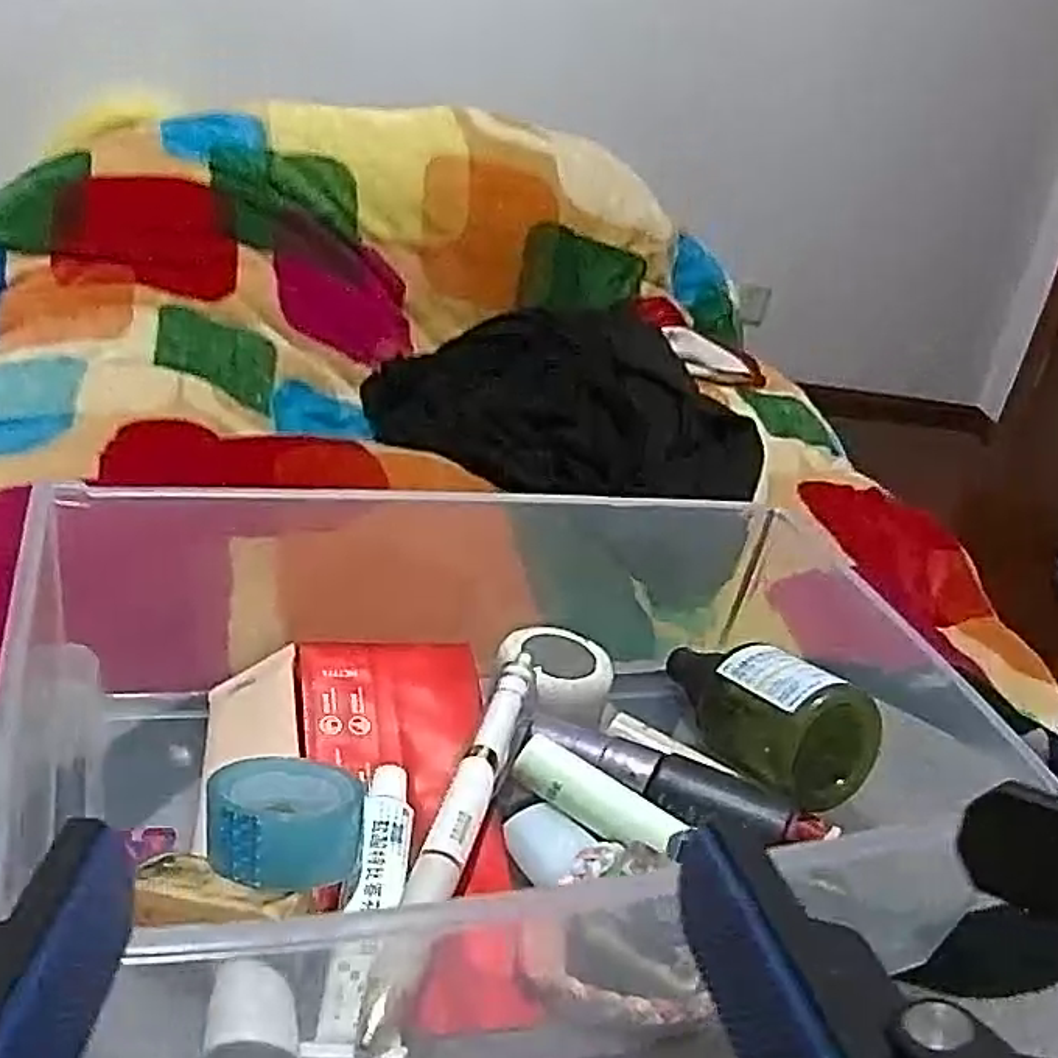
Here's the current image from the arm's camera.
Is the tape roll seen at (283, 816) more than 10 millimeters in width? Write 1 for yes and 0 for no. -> 1
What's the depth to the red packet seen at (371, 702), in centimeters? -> 27 centimeters.
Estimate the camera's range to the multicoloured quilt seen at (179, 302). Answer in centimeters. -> 71 centimeters.
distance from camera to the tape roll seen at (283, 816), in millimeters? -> 206 millimeters.
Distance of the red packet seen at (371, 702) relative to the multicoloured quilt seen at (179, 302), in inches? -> 21 inches.
